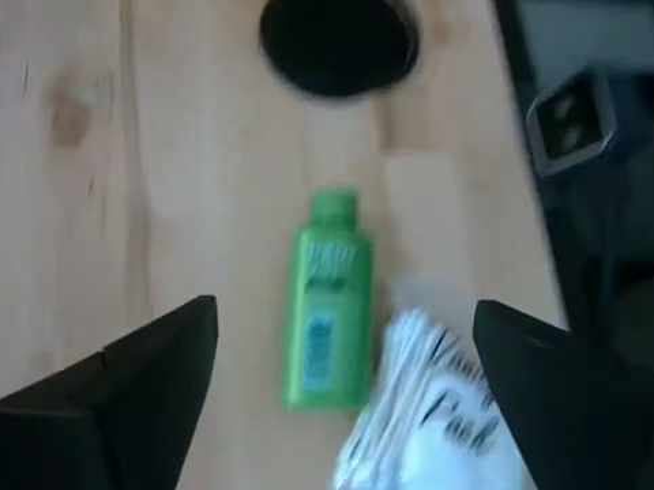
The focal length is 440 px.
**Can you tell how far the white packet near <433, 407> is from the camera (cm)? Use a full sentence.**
Looking through the camera, the white packet near <433, 407> is about 19.3 centimeters away.

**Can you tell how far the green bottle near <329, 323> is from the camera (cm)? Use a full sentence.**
Looking through the camera, the green bottle near <329, 323> is about 18.8 centimeters away.

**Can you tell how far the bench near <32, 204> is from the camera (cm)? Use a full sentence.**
Looking through the camera, the bench near <32, 204> is about 18.8 centimeters away.

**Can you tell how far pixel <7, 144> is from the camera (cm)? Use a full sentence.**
Looking through the camera, pixel <7, 144> is about 19.0 centimeters away.

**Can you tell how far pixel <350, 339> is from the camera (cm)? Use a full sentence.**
Looking through the camera, pixel <350, 339> is about 18.9 centimeters away.

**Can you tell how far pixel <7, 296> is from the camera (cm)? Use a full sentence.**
Looking through the camera, pixel <7, 296> is about 17.7 centimeters away.

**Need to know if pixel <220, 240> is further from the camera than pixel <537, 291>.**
No.

